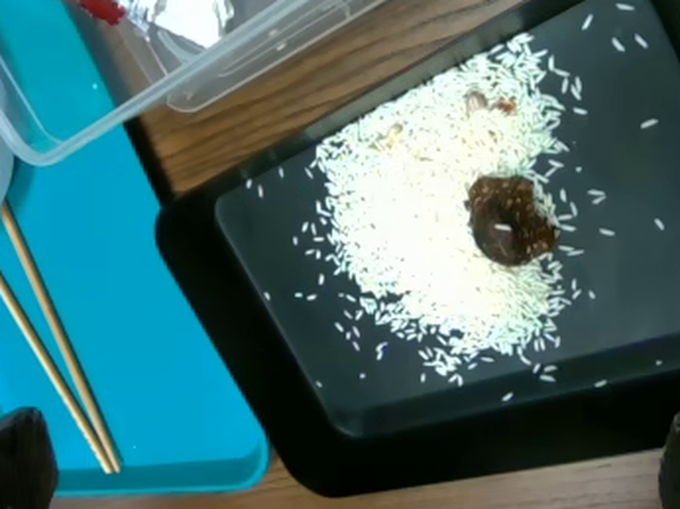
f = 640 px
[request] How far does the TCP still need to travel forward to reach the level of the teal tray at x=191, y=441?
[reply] Still 270mm.
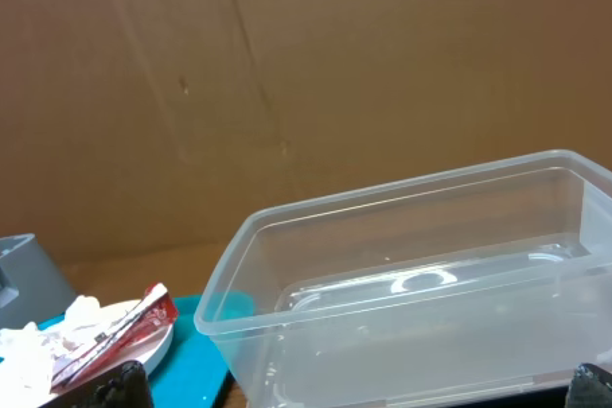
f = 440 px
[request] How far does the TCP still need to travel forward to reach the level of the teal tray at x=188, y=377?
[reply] Still 231mm.
